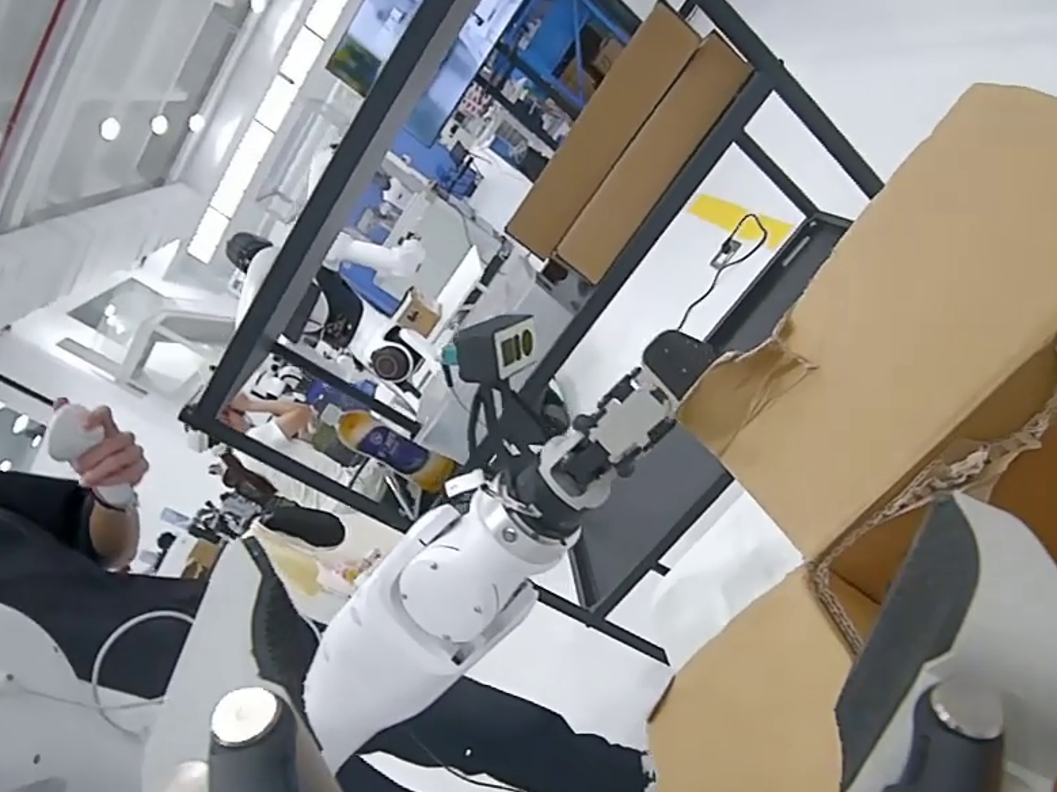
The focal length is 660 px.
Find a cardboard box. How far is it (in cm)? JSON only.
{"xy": [665, 42], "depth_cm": 72.5}
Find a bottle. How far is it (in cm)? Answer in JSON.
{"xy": [388, 445], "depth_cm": 93.8}
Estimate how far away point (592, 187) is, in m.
0.775
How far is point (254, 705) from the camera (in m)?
0.078
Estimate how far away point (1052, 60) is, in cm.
137.9
